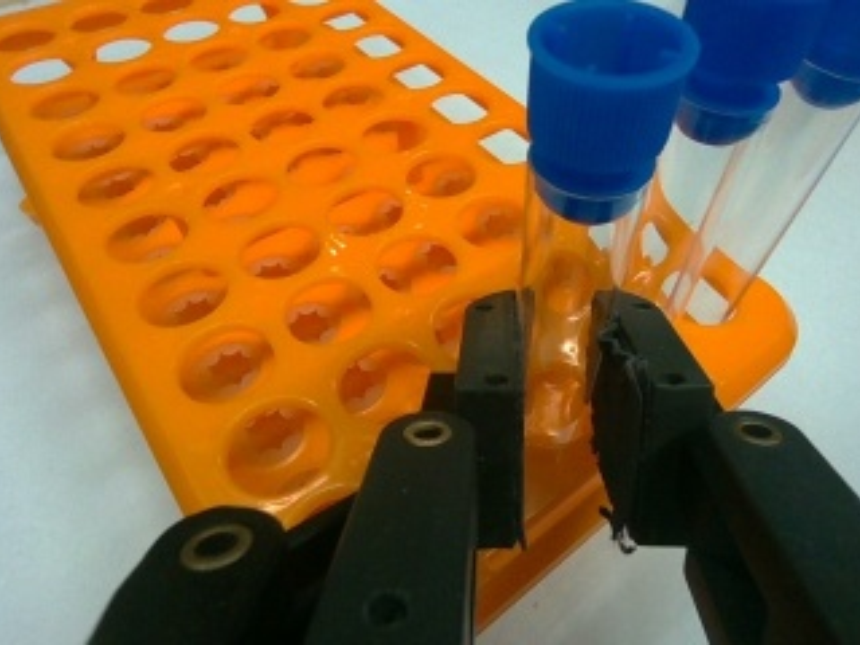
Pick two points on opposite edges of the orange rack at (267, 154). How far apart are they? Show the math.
Physical size ≈ 12.1 cm
Edges: (82, 302), (496, 90)
Size in the image = sqrt((496 - 82)^2 + (302 - 90)^2) = 465 px
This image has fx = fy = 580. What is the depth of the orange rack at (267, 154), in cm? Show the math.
Distance = focal length * physical size / size in the image = 580 * 12.1 / 465 = 15.1 cm
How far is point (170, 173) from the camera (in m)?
0.15
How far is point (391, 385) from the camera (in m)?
0.12
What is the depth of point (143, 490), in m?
0.15
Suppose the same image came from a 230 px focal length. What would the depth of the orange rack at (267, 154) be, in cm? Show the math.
Distance = focal length * physical size / size in the image = 230 * 12.1 / 465 = 6.0 cm
